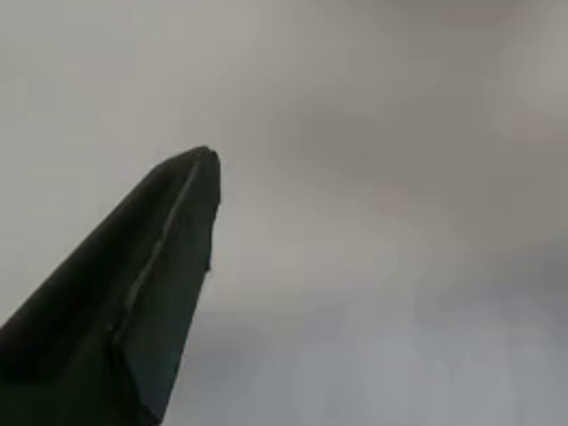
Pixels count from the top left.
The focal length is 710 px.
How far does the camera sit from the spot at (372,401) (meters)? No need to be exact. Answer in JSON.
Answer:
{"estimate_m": 0.75}
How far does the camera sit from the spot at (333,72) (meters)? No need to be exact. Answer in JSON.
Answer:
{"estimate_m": 0.21}
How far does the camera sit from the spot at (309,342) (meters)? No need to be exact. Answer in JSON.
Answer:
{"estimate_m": 0.81}
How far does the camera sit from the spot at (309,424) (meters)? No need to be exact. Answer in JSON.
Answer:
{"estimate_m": 0.79}
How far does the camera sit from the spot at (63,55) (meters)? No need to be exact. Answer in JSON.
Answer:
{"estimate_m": 0.21}
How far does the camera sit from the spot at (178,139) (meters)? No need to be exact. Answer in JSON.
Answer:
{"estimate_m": 0.25}
